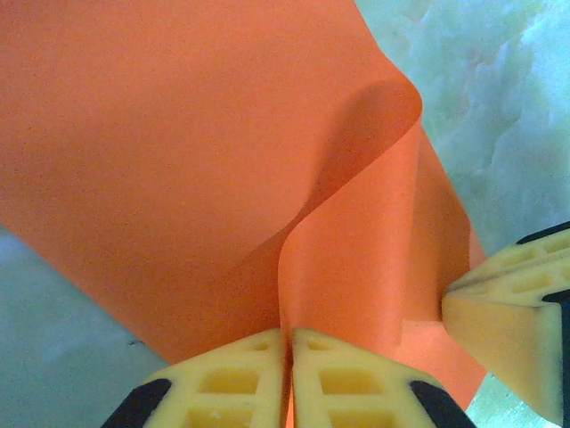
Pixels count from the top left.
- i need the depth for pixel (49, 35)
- Approximately 6.5 cm
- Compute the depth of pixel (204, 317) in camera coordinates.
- Approximately 8.4 cm
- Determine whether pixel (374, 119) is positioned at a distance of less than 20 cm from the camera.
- Yes
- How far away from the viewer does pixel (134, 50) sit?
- Approximately 7.2 cm
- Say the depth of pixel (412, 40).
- Approximately 10.7 cm
